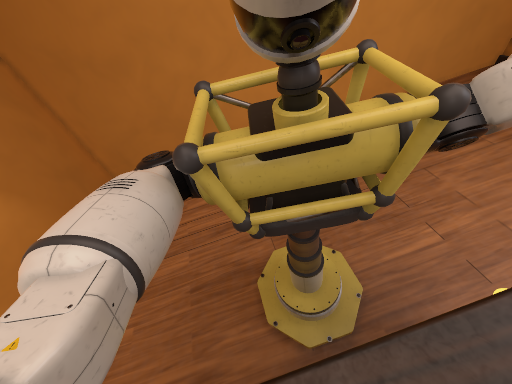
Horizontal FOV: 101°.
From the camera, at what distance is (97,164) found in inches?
84.24

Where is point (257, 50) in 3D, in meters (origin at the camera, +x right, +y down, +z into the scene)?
(0.002, -0.199, 0.297)

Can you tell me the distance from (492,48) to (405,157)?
11.813ft

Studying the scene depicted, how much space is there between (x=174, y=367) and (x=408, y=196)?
6.118 feet

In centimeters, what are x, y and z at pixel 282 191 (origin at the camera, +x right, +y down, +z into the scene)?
(6.5, -0.1, 51.9)

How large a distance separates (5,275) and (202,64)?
6.254 feet

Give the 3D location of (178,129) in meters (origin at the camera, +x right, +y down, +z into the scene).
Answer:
(-0.789, -0.636, 2.151)

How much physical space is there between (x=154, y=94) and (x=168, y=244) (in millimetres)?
1947

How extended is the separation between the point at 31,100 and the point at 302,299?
2.394 m

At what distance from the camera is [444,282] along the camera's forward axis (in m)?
1.152

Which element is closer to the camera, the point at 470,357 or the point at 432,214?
the point at 470,357

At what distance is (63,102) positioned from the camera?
1.758 meters

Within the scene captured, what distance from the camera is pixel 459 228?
1.334 metres

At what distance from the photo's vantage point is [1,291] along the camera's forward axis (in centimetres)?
107.2

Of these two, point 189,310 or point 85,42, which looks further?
point 85,42

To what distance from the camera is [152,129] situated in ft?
6.843

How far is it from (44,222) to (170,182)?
1584mm

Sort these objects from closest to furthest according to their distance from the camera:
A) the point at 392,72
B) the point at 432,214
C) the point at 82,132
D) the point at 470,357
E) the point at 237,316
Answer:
the point at 392,72 → the point at 470,357 → the point at 237,316 → the point at 432,214 → the point at 82,132

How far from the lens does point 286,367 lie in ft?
3.417

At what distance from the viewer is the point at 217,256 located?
1.545 m

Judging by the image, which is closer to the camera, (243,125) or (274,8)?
(274,8)

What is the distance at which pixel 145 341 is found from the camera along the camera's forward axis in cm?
125.0

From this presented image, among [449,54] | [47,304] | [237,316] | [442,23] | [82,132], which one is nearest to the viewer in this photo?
[47,304]
